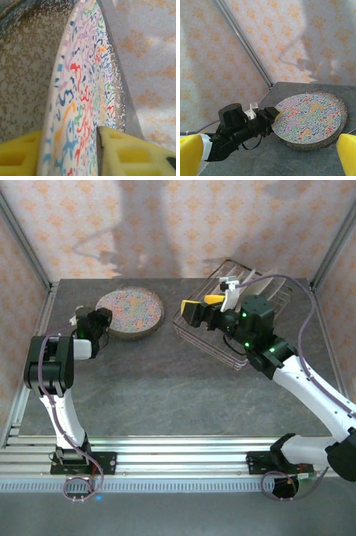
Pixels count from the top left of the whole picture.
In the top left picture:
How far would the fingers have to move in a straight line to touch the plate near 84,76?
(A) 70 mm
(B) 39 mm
(B)

